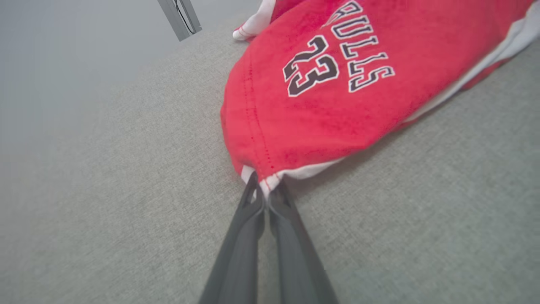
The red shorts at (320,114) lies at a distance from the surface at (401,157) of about 53 mm.
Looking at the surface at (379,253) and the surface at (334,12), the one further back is the surface at (334,12).
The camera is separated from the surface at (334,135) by 107 mm.
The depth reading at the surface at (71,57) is 434 mm.
